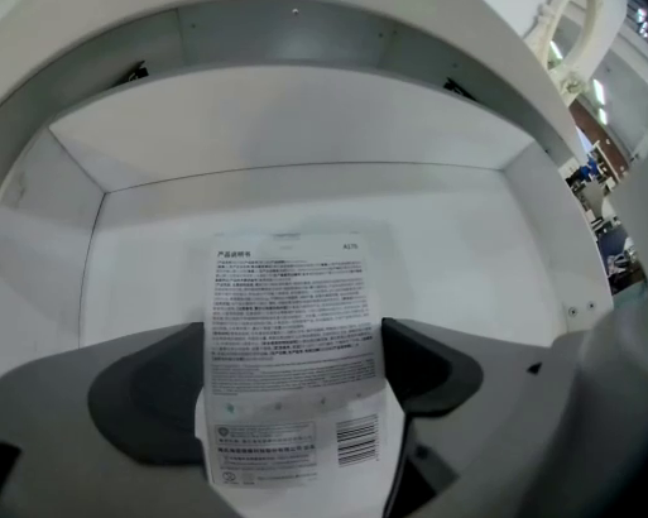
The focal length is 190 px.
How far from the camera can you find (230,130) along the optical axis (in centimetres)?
9.2

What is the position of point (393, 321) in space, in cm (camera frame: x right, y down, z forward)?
(3.8, 3.4, 10.1)

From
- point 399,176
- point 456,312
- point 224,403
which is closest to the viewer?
point 224,403

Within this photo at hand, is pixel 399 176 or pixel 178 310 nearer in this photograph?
pixel 178 310

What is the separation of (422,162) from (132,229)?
0.26 meters

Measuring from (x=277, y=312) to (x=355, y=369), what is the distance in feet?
0.16

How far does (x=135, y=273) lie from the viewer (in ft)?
0.29

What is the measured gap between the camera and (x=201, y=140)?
92mm

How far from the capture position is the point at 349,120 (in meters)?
0.11

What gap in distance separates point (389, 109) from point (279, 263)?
127 mm

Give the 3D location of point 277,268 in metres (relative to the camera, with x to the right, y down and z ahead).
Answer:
(-0.025, 0.005, 0.099)

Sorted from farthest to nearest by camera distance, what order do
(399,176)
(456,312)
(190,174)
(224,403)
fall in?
(399,176) > (456,312) > (190,174) > (224,403)

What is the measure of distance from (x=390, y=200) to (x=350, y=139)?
5.9cm

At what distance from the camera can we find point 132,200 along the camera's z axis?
3.91 inches

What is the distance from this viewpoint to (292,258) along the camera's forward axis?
0.336 feet

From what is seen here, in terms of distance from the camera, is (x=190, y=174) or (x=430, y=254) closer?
(x=190, y=174)

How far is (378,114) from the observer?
0.11 metres

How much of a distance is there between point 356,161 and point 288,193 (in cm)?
6.9

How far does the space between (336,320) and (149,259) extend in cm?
12.0

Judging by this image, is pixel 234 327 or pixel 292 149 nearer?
pixel 234 327

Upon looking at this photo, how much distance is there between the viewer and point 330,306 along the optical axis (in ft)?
0.33

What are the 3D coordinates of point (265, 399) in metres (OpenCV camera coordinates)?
(-0.025, 0.068, 0.079)

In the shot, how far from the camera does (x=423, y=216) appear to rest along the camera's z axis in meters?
0.16
